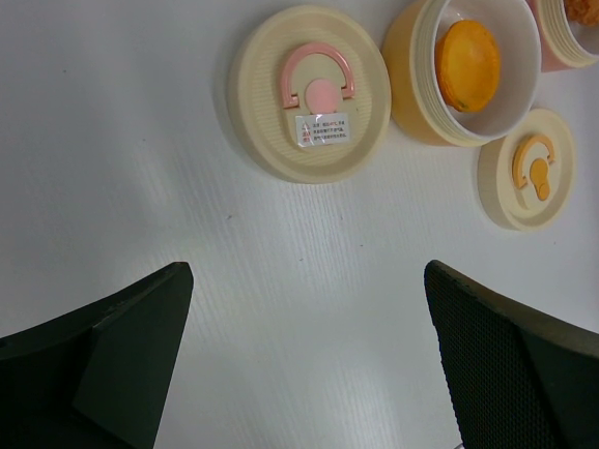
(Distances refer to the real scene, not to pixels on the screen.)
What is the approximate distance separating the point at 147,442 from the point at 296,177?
0.184 meters

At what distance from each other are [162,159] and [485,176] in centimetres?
27.3

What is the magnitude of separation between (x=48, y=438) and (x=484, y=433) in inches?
3.78

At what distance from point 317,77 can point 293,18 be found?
0.038m

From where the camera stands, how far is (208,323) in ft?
0.885

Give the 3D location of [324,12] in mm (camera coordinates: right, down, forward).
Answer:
(16, -136, 257)

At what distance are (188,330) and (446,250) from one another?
0.746 feet

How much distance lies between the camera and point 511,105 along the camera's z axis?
30.5 centimetres

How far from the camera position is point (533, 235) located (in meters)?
0.408

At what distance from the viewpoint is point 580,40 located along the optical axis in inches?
14.34

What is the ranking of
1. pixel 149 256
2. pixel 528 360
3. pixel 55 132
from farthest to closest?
pixel 149 256 → pixel 55 132 → pixel 528 360

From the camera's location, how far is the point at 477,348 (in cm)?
10.3

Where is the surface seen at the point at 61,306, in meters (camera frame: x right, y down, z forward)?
(-0.135, 0.047, 0.229)

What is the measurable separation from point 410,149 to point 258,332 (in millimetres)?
184

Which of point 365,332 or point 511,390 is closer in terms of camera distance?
point 511,390

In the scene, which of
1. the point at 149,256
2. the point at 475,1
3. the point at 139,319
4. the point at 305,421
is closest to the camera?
the point at 139,319

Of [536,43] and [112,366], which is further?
[536,43]

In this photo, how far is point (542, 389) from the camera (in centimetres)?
7.4

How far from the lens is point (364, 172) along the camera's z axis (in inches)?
12.08

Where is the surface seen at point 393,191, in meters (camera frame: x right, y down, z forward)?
(0.075, -0.026, 0.322)

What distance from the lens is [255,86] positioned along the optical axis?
0.811ft

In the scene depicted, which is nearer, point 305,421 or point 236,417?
point 236,417

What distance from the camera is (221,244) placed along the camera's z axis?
266 mm
